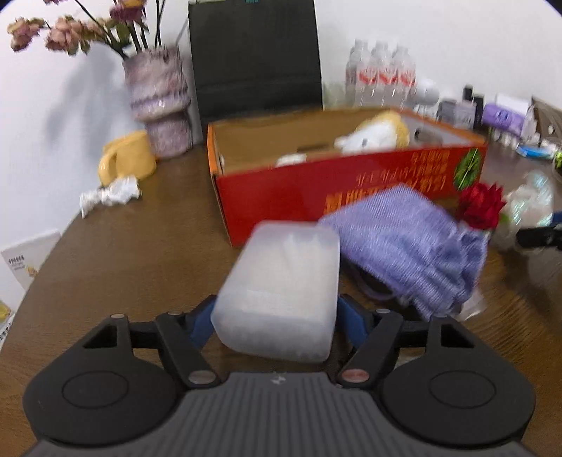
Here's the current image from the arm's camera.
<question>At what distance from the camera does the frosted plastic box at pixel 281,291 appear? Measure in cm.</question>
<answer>Roughly 13.2 centimetres.</answer>
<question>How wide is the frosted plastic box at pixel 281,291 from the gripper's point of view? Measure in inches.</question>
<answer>Roughly 2.4 inches.</answer>
